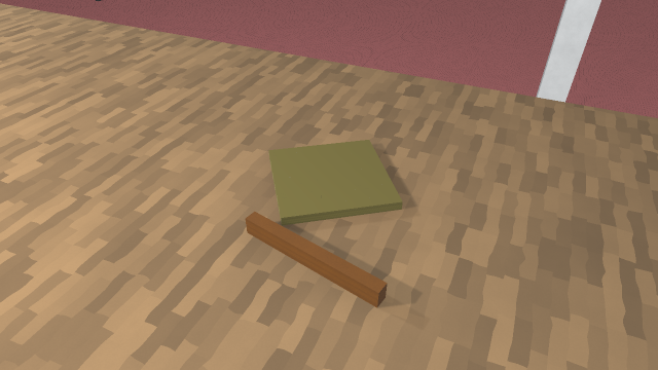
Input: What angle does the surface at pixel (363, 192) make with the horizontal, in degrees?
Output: 0°.
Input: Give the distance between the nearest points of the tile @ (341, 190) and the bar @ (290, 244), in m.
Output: 0.010 m.
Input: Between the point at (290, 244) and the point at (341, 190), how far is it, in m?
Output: 0.067 m.
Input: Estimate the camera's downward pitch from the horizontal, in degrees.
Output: 37°.
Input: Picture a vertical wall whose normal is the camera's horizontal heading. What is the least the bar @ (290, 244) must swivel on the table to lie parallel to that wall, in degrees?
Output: 37°.
